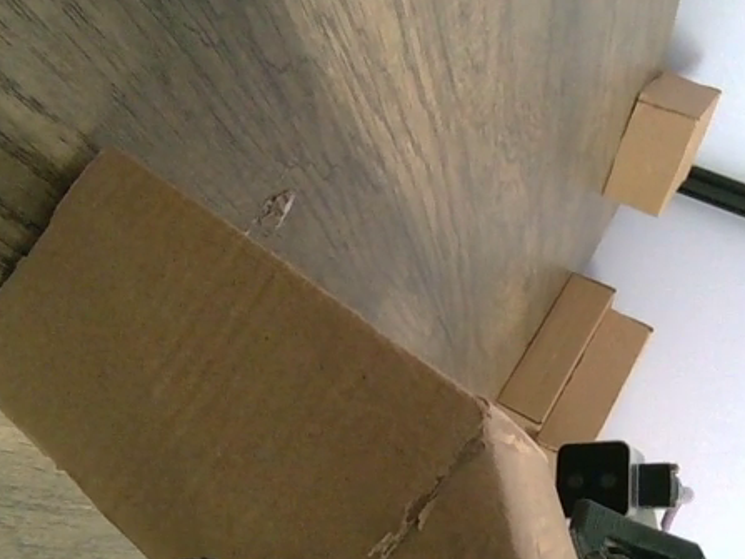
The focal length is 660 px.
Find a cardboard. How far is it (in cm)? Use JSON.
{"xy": [375, 513], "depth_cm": 9.3}
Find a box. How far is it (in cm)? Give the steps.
Pixel: (675, 107)
Opposite edges: (634, 208), (686, 79)
Size in the image = √((686 − 634)² + (208 − 79)²) = 139 px
True size ≈ 13.4 cm
Distance = focal length × true size ÷ size in the image = 660 × 13.4 ÷ 139 = 63.6 cm
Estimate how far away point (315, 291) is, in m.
0.105
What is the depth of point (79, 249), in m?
0.120
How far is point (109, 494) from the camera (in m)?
0.108
